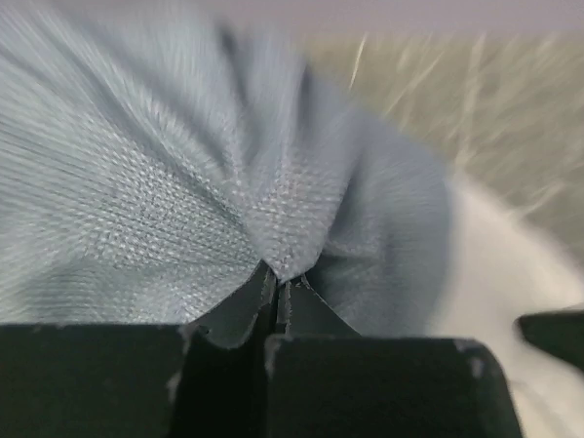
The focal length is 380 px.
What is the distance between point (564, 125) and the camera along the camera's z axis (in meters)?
0.487

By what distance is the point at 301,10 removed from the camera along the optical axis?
0.411 m

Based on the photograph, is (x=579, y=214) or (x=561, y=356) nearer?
(x=561, y=356)

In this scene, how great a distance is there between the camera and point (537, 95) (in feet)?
1.606

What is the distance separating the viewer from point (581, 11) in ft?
1.426

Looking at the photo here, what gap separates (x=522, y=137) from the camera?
0.480 metres

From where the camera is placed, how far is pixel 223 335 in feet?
0.242

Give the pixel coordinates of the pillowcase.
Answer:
(183,174)

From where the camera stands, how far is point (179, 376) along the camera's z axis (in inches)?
1.42

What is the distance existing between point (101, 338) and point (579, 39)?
2.169 feet

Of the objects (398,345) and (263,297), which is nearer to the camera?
(398,345)

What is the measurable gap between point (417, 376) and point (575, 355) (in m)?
0.256

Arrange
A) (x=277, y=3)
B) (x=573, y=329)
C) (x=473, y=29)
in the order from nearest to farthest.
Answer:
(x=573, y=329) < (x=277, y=3) < (x=473, y=29)

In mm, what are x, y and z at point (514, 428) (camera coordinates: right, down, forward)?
(18, 17, 30)

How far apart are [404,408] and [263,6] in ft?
1.465

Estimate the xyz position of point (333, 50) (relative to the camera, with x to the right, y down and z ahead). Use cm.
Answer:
(5.3, -21.2, 47.4)

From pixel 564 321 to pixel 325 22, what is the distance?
1.242 feet

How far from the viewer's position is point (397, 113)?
0.470 m
